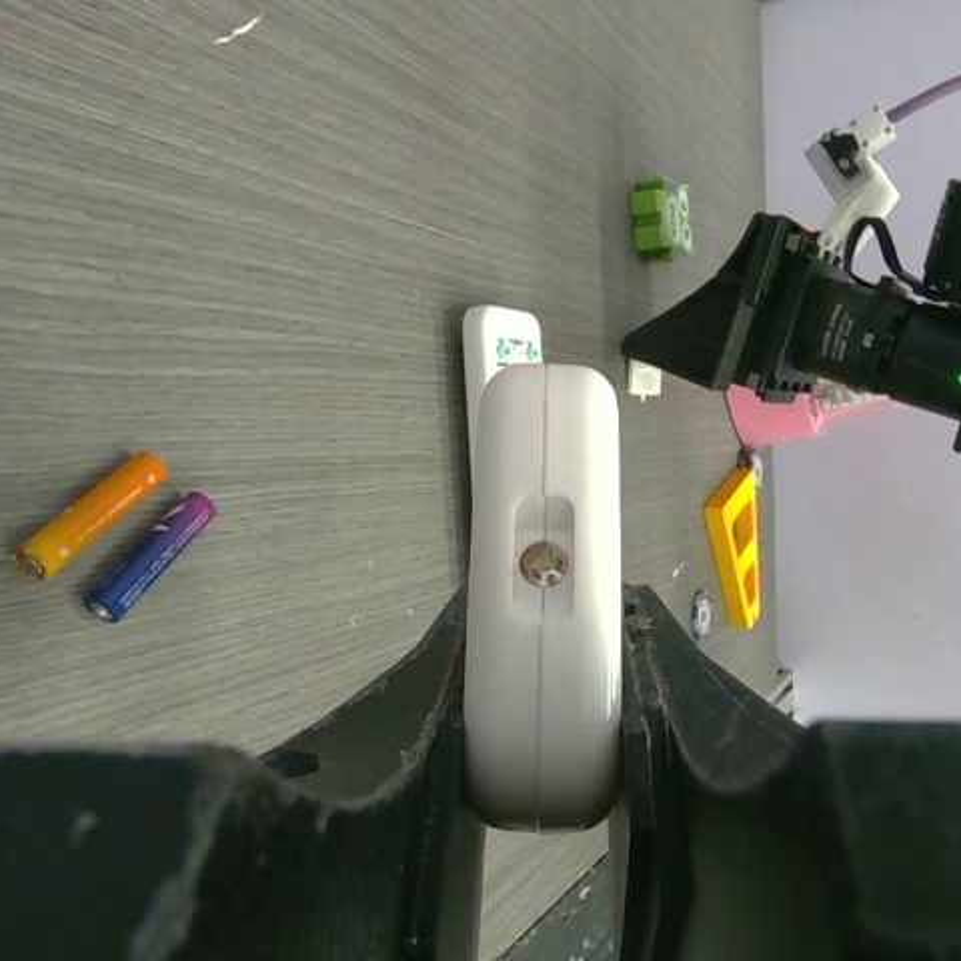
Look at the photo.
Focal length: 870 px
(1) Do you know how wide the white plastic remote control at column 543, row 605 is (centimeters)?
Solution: 1.7 centimeters
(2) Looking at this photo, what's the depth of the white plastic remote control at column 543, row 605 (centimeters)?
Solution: 9.6 centimeters
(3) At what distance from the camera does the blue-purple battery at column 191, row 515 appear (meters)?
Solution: 0.246 meters
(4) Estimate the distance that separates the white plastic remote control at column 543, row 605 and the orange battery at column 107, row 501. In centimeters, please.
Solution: 17.4 centimeters
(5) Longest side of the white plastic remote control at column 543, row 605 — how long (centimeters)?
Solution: 5.3 centimeters
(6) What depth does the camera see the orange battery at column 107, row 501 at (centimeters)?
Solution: 22.3 centimeters
